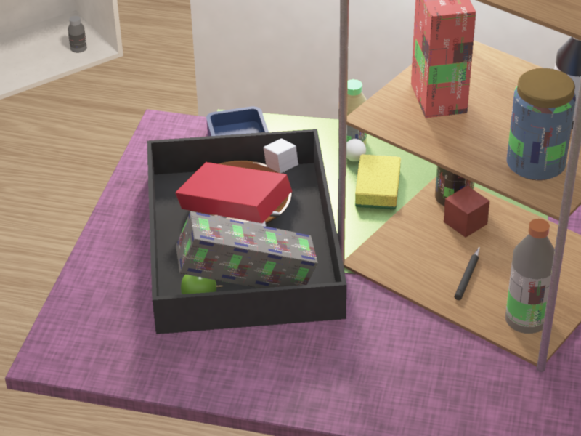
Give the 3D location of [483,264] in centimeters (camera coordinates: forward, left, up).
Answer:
(225.6, -31.6, -7.7)

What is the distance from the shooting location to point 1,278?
3.18 metres

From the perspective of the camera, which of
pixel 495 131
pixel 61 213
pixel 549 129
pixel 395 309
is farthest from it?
pixel 61 213

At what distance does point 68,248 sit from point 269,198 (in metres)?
1.15

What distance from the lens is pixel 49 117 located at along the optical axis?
3651 millimetres

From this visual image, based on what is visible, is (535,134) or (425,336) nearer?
(535,134)

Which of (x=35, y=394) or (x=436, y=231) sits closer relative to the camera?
(x=436, y=231)

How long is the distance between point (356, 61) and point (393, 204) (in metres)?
0.56

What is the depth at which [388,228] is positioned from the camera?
2.33 m

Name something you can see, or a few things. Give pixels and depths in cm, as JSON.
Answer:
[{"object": "bottle", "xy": [530, 279], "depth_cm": 206.3}]

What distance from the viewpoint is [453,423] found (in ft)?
6.61

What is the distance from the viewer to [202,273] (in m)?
2.12

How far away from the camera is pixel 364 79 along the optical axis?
2860mm

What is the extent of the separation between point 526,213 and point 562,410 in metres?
0.43

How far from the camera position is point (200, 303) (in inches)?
83.52

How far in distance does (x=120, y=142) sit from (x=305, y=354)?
156.9cm

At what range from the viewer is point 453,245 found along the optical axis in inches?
90.30

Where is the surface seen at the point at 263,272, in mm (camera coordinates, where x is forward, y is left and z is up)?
(2142, 42, -84)
